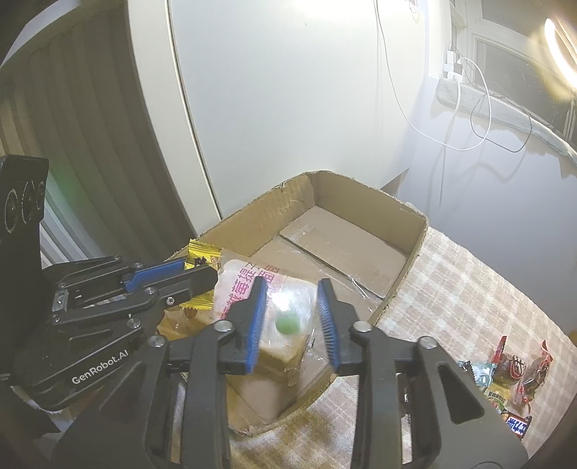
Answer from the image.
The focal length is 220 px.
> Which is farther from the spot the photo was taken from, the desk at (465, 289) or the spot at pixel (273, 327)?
the desk at (465, 289)
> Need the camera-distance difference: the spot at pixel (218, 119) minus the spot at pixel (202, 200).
roughly -33 mm
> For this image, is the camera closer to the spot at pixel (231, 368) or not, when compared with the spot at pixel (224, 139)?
yes
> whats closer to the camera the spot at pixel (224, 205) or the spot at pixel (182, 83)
the spot at pixel (182, 83)
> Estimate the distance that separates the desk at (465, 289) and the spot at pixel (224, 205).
roughly 328 mm
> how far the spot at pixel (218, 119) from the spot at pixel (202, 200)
roughly 96 mm
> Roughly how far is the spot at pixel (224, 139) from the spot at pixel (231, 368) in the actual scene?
roughly 233 mm
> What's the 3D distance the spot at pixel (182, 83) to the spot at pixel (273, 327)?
roughly 242 mm
